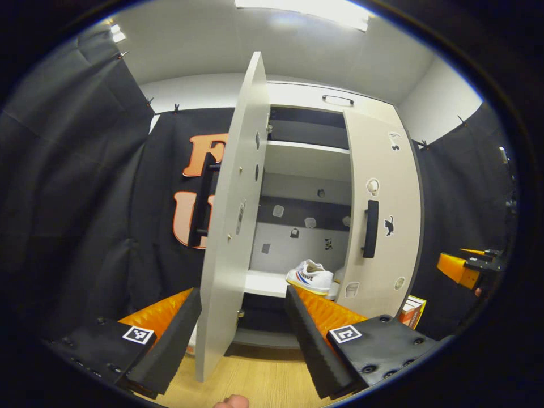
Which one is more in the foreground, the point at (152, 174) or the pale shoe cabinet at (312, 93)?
The pale shoe cabinet at (312, 93) sits closer.
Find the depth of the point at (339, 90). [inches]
I'd say 22.3in.
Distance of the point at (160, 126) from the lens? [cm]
I'd estimate 98.9cm.
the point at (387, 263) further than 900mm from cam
no
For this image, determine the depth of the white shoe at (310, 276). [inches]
It's about 17.0in away.
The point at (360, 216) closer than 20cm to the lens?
no
